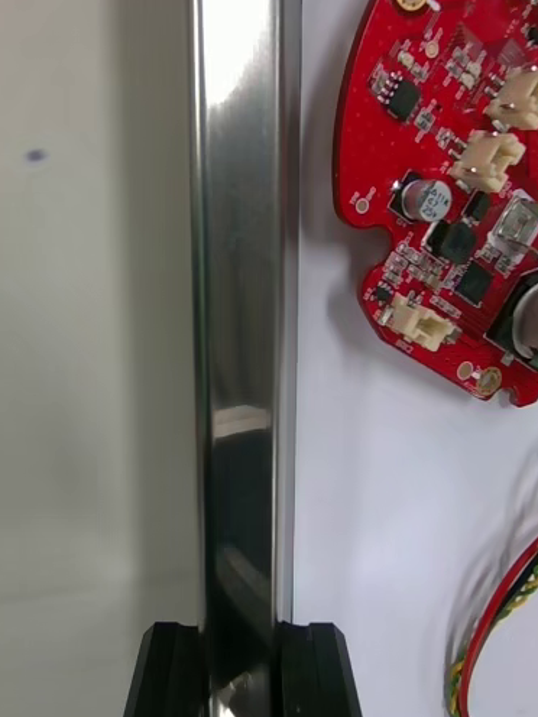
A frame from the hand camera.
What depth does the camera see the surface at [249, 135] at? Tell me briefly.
Around 67 millimeters.

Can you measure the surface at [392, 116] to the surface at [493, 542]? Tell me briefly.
Roughly 97 millimeters in a straight line.

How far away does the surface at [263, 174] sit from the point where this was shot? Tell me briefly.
68 millimeters.

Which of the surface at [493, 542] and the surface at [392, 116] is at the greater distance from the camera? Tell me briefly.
Farther: the surface at [493, 542]

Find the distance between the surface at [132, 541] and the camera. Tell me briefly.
Approximately 112 millimeters.

